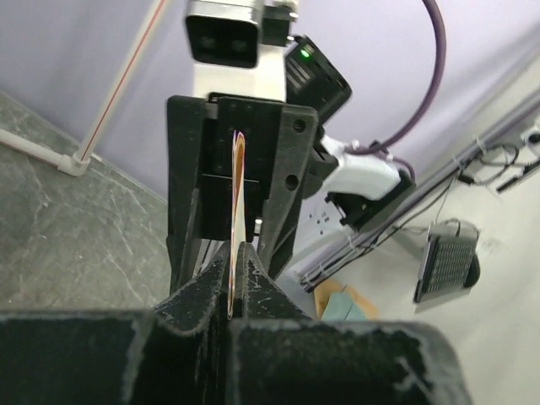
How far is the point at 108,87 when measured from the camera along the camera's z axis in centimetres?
78.8

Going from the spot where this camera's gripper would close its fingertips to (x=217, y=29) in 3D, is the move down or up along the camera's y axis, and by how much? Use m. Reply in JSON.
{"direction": "up", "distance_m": 0.114}

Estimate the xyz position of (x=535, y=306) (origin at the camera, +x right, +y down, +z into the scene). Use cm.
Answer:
(94.6, 37.2, 132.7)

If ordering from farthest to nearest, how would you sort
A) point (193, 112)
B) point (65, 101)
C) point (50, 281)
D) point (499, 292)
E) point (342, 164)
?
point (499, 292)
point (65, 101)
point (50, 281)
point (342, 164)
point (193, 112)

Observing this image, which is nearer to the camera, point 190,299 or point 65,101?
point 190,299

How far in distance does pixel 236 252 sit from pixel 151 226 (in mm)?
702

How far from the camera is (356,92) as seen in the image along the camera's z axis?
2.608ft

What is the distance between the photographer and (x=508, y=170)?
0.641 metres

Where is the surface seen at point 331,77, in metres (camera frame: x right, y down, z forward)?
(0.048, -0.098, 0.288)

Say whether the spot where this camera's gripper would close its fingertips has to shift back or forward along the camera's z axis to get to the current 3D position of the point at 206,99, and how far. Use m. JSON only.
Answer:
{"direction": "forward", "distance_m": 0.076}

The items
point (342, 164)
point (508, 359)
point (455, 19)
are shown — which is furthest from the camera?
point (508, 359)

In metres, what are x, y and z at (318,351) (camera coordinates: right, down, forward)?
(0.004, 0.013, 0.033)

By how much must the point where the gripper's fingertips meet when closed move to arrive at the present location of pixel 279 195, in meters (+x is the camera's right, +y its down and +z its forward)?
(0.018, -0.023, 0.062)

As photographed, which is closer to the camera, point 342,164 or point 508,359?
point 342,164

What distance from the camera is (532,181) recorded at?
1041 millimetres

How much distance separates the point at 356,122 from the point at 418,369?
0.839 metres

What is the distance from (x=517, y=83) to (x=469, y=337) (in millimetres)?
1044

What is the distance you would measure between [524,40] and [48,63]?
0.988 metres

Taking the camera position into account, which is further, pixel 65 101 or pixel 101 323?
pixel 65 101

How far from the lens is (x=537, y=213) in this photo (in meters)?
1.104

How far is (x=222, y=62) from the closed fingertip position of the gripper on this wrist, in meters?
0.130

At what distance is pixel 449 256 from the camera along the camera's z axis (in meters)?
0.817

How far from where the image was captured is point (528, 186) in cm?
104.9

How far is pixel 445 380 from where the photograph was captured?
32mm

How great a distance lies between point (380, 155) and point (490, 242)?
0.857m

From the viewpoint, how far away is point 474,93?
0.795 meters

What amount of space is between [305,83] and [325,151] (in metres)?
0.120
